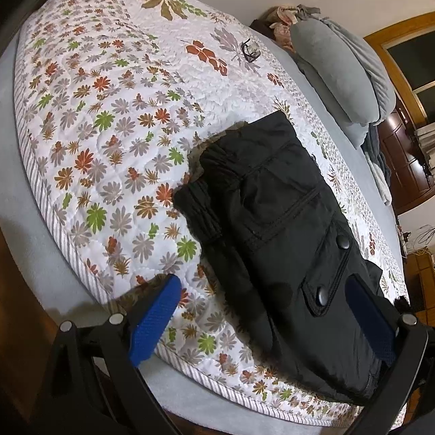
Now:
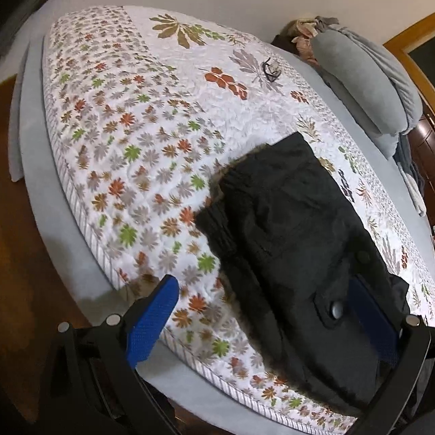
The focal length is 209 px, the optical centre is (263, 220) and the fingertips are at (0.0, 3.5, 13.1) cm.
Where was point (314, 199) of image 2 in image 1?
[298, 182]
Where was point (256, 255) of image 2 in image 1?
[244, 239]
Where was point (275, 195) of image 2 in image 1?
[261, 174]
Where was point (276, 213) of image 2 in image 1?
[264, 194]
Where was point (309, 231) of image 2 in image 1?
[297, 215]
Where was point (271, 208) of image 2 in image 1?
[259, 189]
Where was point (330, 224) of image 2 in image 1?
[315, 208]
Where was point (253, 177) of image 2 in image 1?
[238, 154]
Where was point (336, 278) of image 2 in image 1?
[320, 265]
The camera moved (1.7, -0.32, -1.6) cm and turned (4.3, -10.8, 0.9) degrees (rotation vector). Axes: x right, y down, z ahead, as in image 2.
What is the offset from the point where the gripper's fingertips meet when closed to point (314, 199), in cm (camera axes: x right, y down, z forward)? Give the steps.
Same point in image 1: (298, 182)
Lens distortion: small
With the camera's turn undone = (298, 182) rotated by (-4.3, 10.8, -0.9) degrees = (339, 196)
Parallax in x = 339 − 314 = 25 px
Pixels from centre = 339 − 263 = 76 px
Depth = (focal length × move right − pixels from centre × move ahead) ÷ parallax = (209 × 1.7 − 76 × (-1.6)) ÷ 25 = (355.3 − (-121.6)) ÷ 25 = 476.9 ÷ 25 = 19.1 cm
Right of the camera ≈ 4.8 cm
Down from the camera ≈ -2.0 cm
From the fingertips = (right, down, depth) − fingertips = (4.8, -2.0, 19.1) − (0.0, 3.5, 13.1) = (4.8, -5.5, 6.0) cm
Would closing now pinch that exact spot? no
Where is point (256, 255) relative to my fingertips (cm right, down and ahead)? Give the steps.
Same point in image 1: (244, 239)
Lens distortion: small
With the camera's turn undone = (244, 239) rotated by (-4.3, 10.8, -0.9) degrees = (284, 255)
Parallax in x = 284 − 256 = 28 px
Pixels from centre = 284 − 263 = 21 px
Depth = (focal length × move right − pixels from centre × move ahead) ÷ parallax = (209 × 1.7 − 21 × (-1.6)) ÷ 28 = (355.3 − (-33.6)) ÷ 28 = 388.9 ÷ 28 = 13.9 cm
Right of the camera = (x − centre x) × depth ÷ focal length = (256 − 263) × 13.9 ÷ 209 = -0.5 cm
Down from the camera = (y − centre y) × depth ÷ focal length = (255 − 220) × 13.9 ÷ 209 = 2.3 cm
From the fingertips = (right, down, depth) − fingertips = (-0.5, 2.3, 13.9) − (0.0, 3.5, 13.1) = (-0.5, -1.2, 0.8) cm
Would closing now pinch that exact spot? maybe
